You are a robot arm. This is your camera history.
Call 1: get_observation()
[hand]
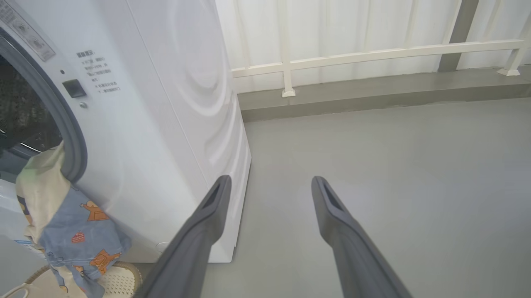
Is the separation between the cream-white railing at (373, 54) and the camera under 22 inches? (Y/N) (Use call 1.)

N

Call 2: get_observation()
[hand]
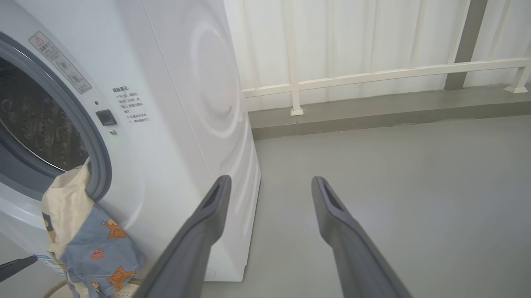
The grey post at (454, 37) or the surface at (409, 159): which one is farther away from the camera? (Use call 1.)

grey post at (454, 37)

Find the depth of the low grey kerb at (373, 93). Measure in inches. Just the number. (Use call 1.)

40.5

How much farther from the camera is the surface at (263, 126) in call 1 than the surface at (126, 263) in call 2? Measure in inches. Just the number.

27.7

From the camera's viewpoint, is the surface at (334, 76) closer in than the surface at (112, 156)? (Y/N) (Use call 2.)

N

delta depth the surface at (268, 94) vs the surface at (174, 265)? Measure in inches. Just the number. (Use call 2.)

43.8

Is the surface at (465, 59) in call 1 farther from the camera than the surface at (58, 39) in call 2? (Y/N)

Y

